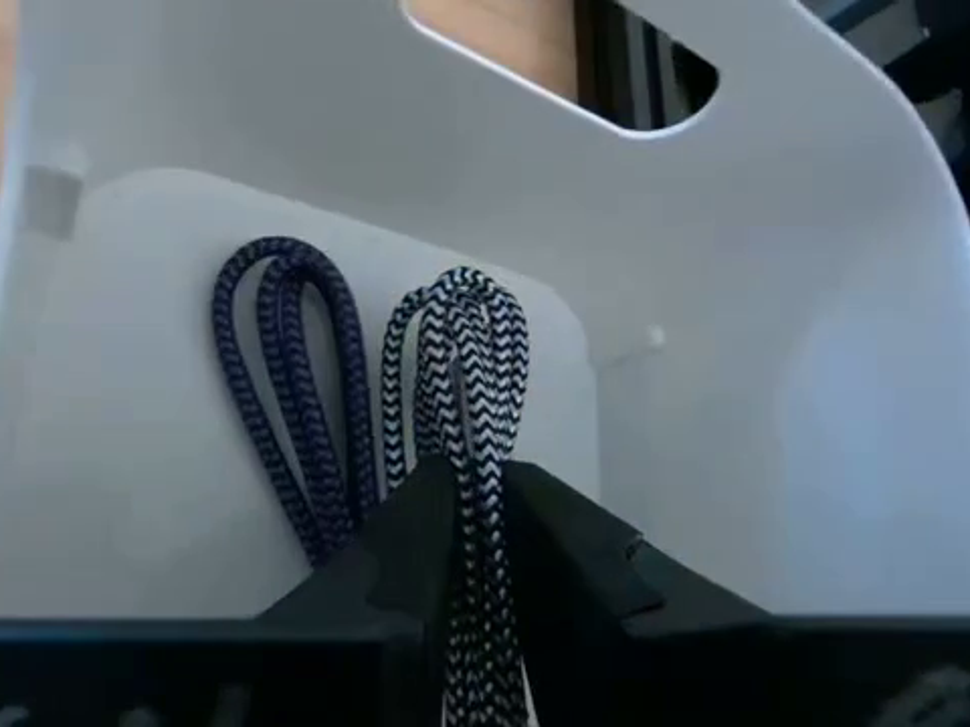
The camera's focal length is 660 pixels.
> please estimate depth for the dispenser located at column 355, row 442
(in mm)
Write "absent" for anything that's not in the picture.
absent
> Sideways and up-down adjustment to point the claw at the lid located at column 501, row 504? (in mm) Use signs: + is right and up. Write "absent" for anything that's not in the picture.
absent
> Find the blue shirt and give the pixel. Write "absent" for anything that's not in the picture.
absent
> Does the photo show a white bin? Write 1 for yes and 0 for no.
1
